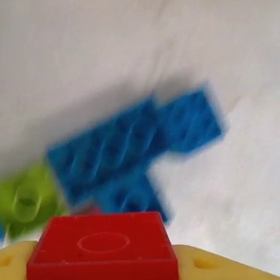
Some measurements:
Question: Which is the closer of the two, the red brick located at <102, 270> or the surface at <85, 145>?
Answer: the red brick located at <102, 270>

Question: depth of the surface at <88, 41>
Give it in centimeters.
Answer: around 21.0 cm

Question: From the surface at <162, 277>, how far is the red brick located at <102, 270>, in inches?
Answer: around 0.5 in

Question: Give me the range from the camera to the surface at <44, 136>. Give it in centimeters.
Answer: around 20.1 cm

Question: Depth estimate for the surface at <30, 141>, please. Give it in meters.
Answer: around 0.199 m

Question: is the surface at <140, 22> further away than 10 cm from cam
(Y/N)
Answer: Y

